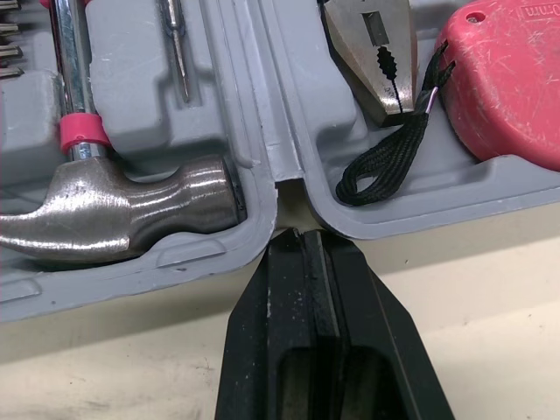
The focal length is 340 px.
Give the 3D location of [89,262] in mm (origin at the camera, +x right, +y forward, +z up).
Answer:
(-45, 82, -11)

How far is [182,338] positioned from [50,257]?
0.128 feet

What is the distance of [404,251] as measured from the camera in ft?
0.325

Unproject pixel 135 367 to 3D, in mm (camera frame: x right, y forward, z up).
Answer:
(-39, 92, -41)

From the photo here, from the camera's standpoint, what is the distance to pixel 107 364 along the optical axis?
0.092 metres

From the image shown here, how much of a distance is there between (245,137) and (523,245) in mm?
88

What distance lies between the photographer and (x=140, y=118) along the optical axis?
91mm

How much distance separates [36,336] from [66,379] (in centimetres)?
1.4

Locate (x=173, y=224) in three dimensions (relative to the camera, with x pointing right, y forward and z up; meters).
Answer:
(-0.026, 0.084, -0.002)

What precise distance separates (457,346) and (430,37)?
3.73 inches

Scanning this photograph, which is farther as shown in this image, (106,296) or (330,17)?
(330,17)

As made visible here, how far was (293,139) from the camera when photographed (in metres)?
0.089

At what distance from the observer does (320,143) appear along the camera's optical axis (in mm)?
93

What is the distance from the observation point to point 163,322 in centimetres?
9.4

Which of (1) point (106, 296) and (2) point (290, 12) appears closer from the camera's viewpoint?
(1) point (106, 296)

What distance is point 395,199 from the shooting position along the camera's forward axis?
87mm

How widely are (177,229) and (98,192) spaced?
21 mm

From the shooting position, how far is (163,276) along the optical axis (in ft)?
0.258

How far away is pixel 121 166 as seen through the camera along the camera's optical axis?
9.6 cm

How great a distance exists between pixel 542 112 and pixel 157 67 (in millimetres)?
105
